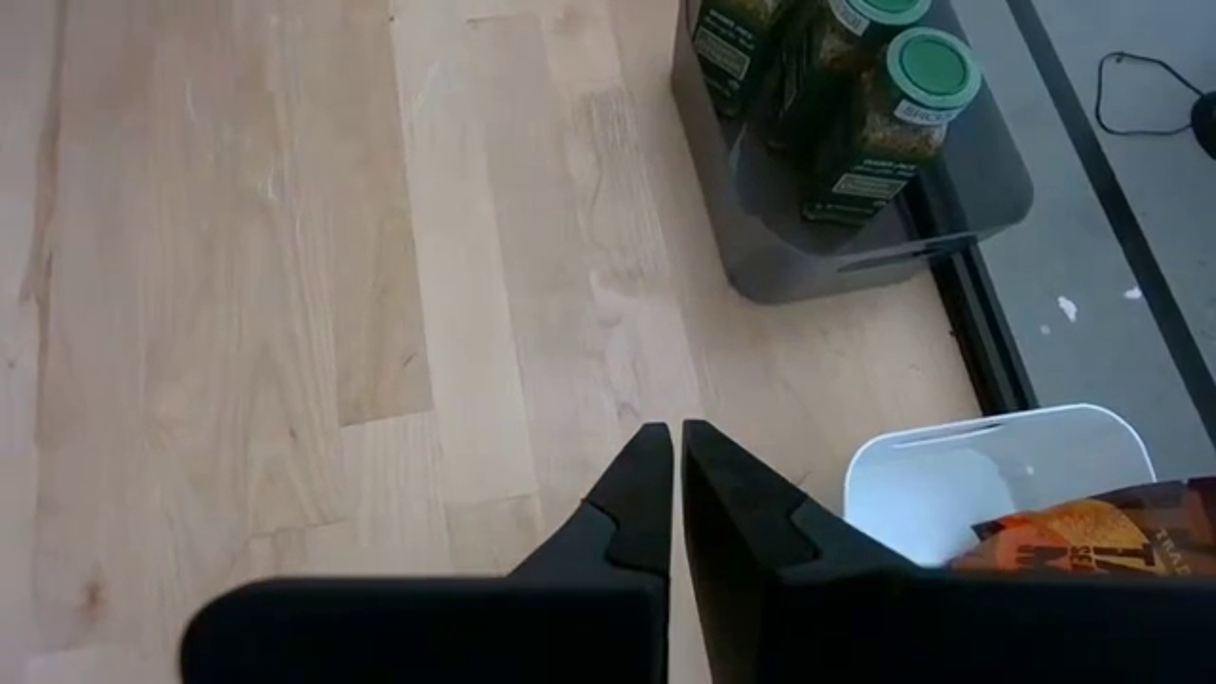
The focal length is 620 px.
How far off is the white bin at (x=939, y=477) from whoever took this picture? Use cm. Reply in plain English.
The distance between the lens and the white bin at (x=939, y=477) is 32.8 centimeters.
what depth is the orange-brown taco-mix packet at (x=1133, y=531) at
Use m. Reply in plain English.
From the lens, the orange-brown taco-mix packet at (x=1133, y=531) is about 0.244 meters away.
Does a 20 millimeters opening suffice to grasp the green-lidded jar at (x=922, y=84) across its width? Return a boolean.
False
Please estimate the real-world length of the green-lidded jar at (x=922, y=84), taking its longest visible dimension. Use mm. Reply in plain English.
The real-world length of the green-lidded jar at (x=922, y=84) comes to approximately 110 millimeters.
